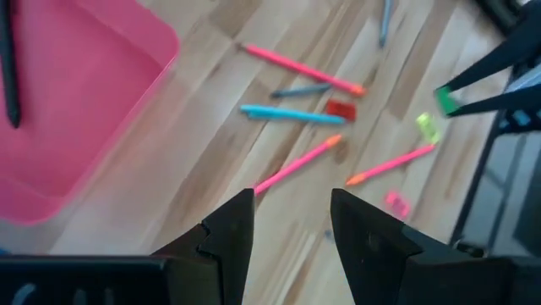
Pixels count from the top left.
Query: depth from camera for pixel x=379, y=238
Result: 7.0 cm
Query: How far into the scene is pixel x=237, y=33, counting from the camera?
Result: 32.6 cm
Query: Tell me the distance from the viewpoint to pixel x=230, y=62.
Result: 32.1 cm
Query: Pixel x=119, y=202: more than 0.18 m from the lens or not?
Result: Yep
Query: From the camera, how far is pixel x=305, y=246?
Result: 34.4 cm
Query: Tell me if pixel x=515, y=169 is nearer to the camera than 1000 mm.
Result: Nope
